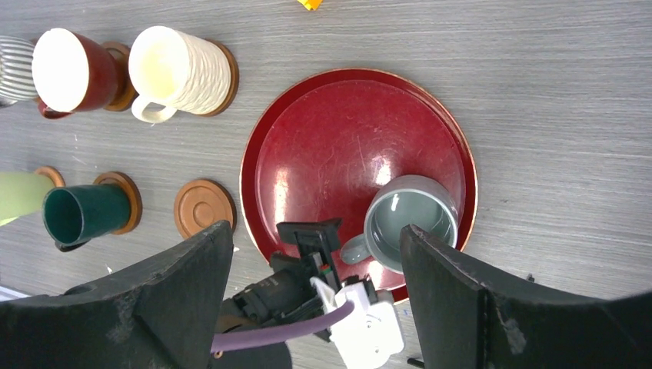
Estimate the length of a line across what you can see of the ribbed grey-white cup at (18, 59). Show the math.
Physical size ~ 9.7 cm
Edge pixels: (18, 38), (18, 100)
Size in pixels = 100 - 38 = 62 px
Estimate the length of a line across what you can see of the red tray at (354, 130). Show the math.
Physical size ~ 29.3 cm
Edge pixels: (241, 168), (471, 156)
Size in pixels = sqrt((471 - 241)**2 + (168 - 156)**2) = 230 px
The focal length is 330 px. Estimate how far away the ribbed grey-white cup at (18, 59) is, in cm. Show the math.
Depth = focal length * physical size / size in pixels = 330 * 9.7 / 62 = 51.6 cm
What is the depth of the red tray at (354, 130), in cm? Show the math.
Depth = focal length * physical size / size in pixels = 330 * 29.3 / 230 = 42.0 cm
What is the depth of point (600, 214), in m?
0.354
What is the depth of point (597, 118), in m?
0.345
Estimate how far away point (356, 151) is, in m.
0.429
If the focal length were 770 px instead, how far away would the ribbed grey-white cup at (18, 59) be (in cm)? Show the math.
Depth = focal length * physical size / size in pixels = 770 * 9.7 / 62 = 120.5 cm
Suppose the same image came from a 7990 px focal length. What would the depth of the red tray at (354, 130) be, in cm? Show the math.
Depth = focal length * physical size / size in pixels = 7990 * 29.3 / 230 = 1017.9 cm
